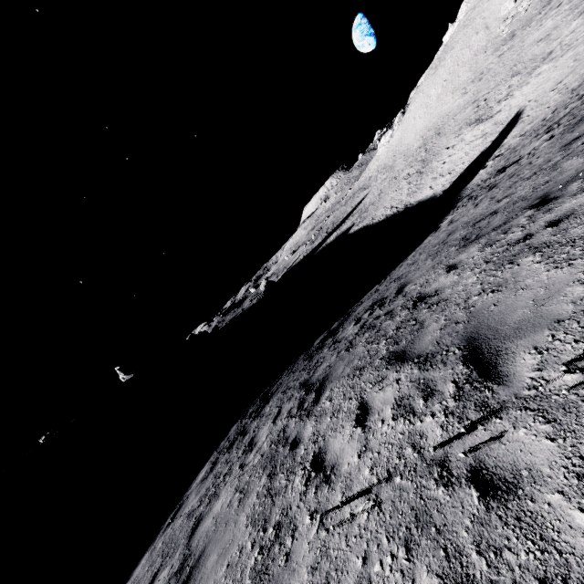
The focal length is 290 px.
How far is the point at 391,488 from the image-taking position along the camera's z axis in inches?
117

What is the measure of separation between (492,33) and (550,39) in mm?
28030

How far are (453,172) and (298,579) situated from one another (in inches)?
1410

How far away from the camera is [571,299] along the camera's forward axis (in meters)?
2.89

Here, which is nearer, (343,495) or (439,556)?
(439,556)

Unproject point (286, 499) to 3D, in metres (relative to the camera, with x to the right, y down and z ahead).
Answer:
(-0.09, 3.19, 4.48)

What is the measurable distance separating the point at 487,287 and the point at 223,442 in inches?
401

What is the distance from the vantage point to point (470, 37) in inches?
2101

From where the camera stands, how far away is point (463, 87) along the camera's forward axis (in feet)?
162

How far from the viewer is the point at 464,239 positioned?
8172 mm

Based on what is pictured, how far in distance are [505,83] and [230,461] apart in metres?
44.3

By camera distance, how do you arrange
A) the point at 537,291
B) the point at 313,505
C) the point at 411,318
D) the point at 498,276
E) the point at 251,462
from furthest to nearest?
the point at 251,462
the point at 411,318
the point at 498,276
the point at 313,505
the point at 537,291

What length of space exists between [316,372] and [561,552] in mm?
7002

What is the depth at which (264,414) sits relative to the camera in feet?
30.5

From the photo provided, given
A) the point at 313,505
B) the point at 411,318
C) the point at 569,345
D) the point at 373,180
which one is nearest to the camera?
the point at 569,345

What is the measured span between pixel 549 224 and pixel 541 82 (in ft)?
101

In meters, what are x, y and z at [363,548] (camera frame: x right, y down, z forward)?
(0.66, 2.38, 2.71)

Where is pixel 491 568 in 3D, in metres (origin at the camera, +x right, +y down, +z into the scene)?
(1.25, 1.74, 1.83)

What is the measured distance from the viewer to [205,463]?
34.0 ft

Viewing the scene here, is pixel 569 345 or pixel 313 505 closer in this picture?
pixel 569 345

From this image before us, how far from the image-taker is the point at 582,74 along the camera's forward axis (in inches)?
682

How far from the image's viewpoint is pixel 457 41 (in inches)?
2299

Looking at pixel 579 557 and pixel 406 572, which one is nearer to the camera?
pixel 579 557
